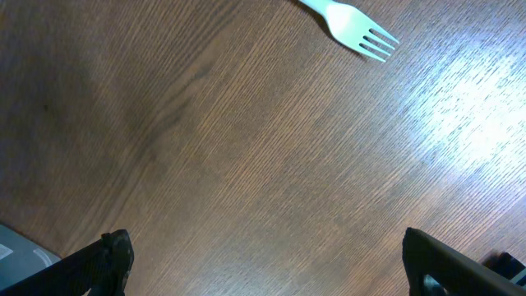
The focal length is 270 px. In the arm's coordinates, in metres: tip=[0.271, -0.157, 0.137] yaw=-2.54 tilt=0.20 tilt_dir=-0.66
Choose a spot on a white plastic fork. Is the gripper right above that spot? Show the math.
White plastic fork: pixel (351, 25)
Spot straight below the gripper: (271, 147)
Offset right in the picture ≈ 0.060 m
Offset up in the picture ≈ 0.098 m
Picture right, in the arm's axes = (cos(yaw), sin(yaw)) = (cos(-2.54), sin(-2.54)) = (-0.824, -0.566)
Picture up, in the arm's axes = (-sin(yaw), cos(yaw)) = (0.566, -0.824)
Move = offset right × picture right + offset up × picture up = 0.060 × (-0.824, -0.566) + 0.098 × (0.566, -0.824) = (0.006, -0.115) m
New position = tip + move = (0.271, -0.157) + (0.006, -0.115) = (0.277, -0.272) m
Distance to move = √(0.006² + (-0.115)²) = 0.115 m
Lined up (within 0.02 m)? 0.115 ≥ 0.02, so no
